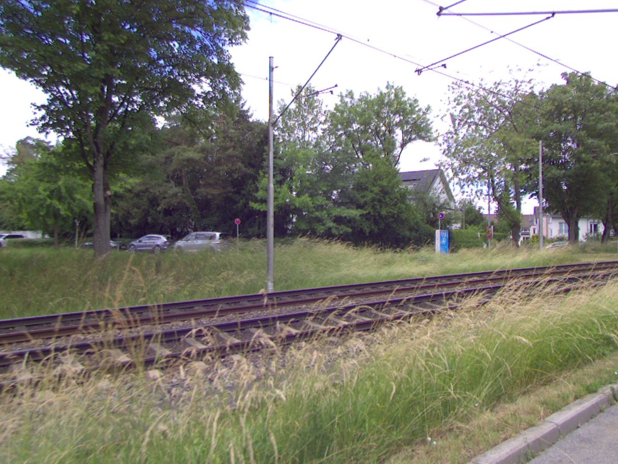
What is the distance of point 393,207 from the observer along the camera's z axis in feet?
137

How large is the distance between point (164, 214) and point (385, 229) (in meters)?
21.6

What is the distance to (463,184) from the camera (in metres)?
29.9

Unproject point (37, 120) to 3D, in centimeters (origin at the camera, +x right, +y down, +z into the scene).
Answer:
(-992, -393, 1793)

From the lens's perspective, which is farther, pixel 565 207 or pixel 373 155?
pixel 373 155

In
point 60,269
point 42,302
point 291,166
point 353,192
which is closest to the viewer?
point 42,302

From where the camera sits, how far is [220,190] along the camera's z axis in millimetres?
41571

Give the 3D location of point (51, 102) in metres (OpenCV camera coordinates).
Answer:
(-9.70, -4.71, 18.53)

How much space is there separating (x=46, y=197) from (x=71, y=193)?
2299 millimetres

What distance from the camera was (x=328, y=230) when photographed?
138 ft

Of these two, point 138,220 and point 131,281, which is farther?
point 138,220

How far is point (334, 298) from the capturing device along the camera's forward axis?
43.2 ft

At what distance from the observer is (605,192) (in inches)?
1476

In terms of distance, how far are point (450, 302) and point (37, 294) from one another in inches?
454

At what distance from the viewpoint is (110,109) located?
18943 mm

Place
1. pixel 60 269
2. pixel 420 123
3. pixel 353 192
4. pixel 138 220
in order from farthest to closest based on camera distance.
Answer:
1. pixel 420 123
2. pixel 138 220
3. pixel 353 192
4. pixel 60 269

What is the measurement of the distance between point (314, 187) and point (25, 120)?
2489 centimetres

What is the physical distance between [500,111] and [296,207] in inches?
720

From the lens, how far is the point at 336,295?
13277 mm

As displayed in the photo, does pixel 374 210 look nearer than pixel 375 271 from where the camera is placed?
No

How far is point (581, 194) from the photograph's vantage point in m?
39.0

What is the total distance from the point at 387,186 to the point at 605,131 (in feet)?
55.3

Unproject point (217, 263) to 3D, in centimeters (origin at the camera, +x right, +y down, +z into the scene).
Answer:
(-336, 110, 1827)
